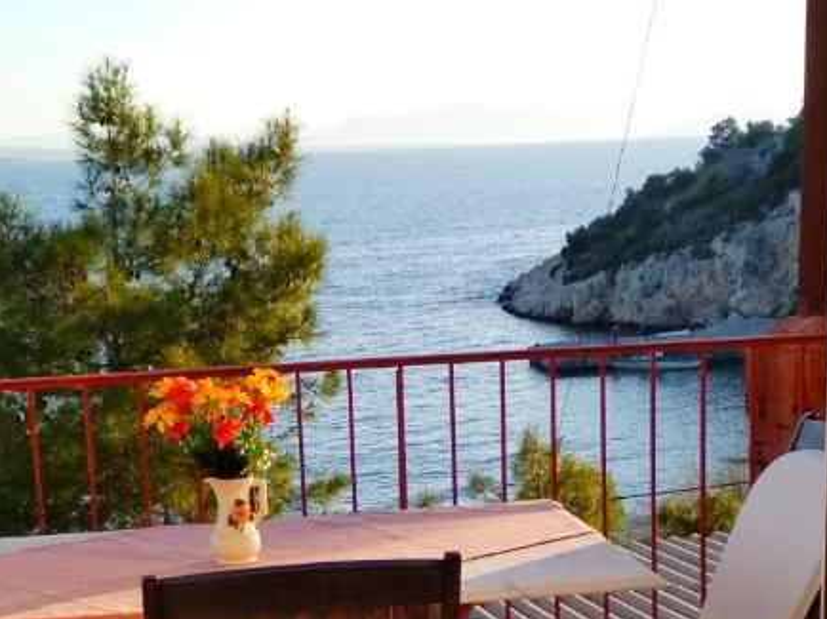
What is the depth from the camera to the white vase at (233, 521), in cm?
346.7
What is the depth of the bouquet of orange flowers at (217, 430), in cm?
347.5
